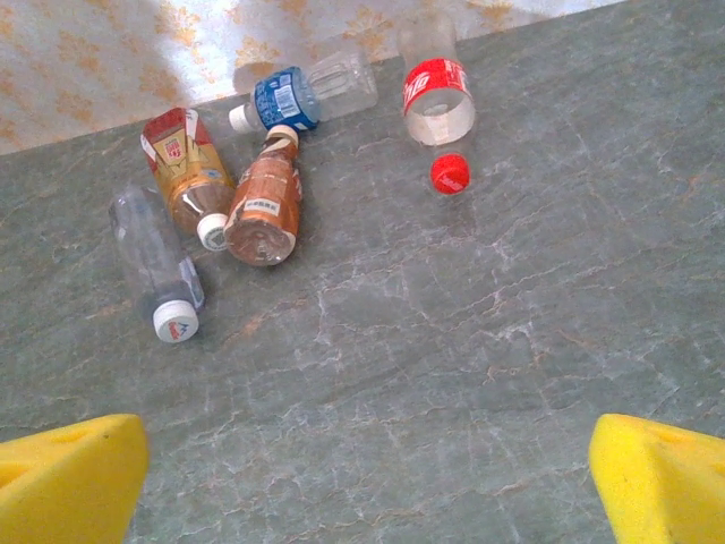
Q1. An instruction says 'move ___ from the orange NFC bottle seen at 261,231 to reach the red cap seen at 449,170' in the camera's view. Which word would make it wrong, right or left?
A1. Left.

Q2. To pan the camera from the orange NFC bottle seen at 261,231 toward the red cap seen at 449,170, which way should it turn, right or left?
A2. Right.

